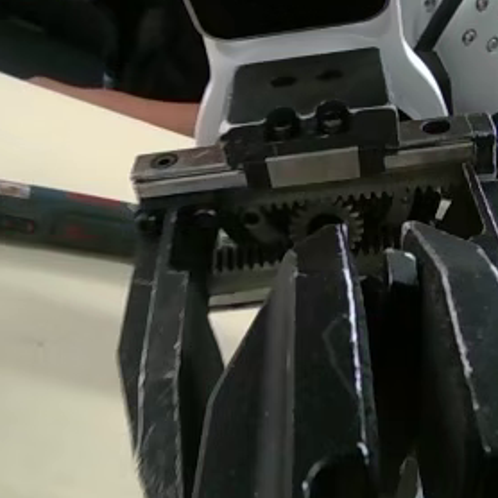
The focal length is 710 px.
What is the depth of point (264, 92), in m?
0.14
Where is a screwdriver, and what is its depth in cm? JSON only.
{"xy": [42, 217], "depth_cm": 42.9}
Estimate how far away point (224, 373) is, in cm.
6.8
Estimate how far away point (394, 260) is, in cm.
8.5
